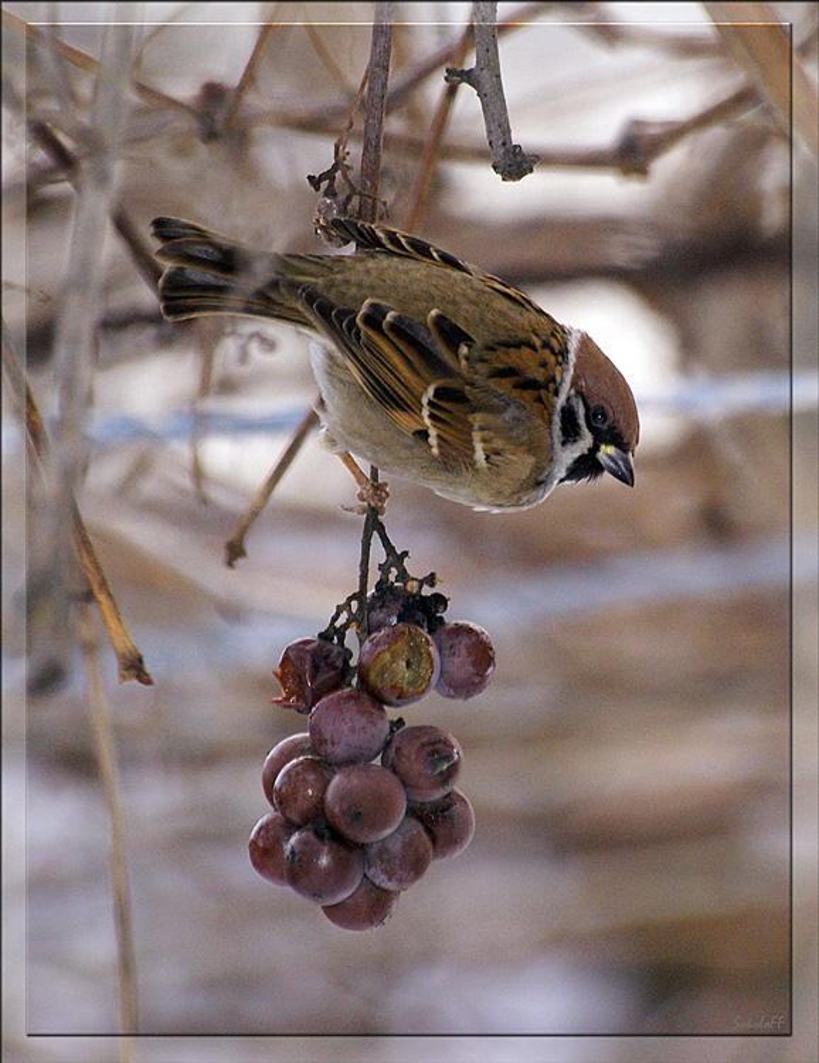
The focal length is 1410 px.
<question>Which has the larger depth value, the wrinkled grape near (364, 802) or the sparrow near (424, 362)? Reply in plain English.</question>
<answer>Between the wrinkled grape near (364, 802) and the sparrow near (424, 362), the greater distance from the camera belongs to the sparrow.</answer>
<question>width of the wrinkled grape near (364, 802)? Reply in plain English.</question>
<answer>The width across the wrinkled grape near (364, 802) works out to 2 centimeters.</answer>
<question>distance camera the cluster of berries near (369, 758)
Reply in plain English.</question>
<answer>The distance from the camera to the cluster of berries near (369, 758) is 34 centimeters.</answer>
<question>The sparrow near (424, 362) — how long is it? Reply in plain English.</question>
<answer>The object referred to as the sparrow near (424, 362) is roughly 15 centimeters long.</answer>
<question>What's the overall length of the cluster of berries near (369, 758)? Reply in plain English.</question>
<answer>End to end, the cluster of berries near (369, 758) spans about 8 centimeters.</answer>
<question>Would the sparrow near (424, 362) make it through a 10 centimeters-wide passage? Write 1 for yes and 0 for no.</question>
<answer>1</answer>
